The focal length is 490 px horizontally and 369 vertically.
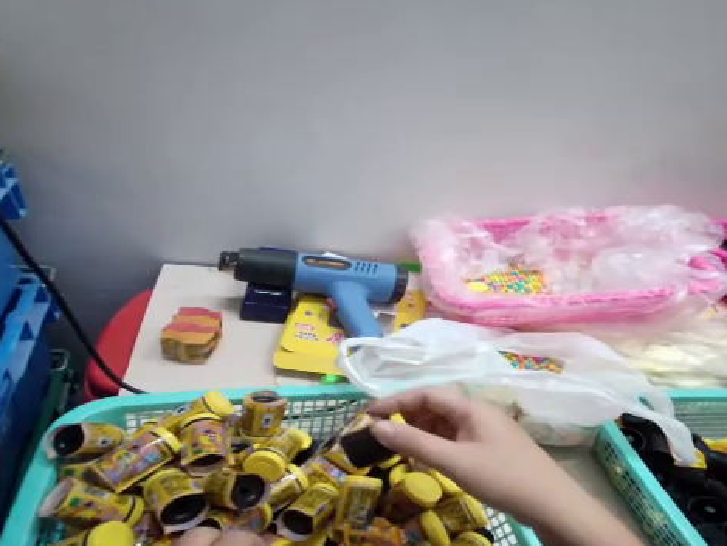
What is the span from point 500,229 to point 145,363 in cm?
56.6

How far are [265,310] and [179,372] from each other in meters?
0.147

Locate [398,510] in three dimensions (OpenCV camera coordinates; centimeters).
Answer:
(2.7, 23.6, 34.1)

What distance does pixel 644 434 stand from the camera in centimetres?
48.6

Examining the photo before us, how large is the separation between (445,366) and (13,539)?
37.5 cm

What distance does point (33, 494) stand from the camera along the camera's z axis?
0.316m

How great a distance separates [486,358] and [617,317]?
19.3 centimetres

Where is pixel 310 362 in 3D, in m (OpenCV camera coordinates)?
(-0.061, 0.142, 0.568)

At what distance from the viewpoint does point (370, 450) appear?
0.950ft

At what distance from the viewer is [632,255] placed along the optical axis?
655 mm

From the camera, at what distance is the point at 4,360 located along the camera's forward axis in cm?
53.3

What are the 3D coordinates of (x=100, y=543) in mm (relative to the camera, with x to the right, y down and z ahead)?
(-163, 222, 285)

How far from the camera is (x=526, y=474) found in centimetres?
23.3

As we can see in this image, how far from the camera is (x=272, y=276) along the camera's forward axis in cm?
63.0

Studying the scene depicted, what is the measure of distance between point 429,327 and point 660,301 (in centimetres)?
28.6

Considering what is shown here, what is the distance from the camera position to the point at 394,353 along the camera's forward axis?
461 mm

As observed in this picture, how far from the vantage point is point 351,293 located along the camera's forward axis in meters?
0.623

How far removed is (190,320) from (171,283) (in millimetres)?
157
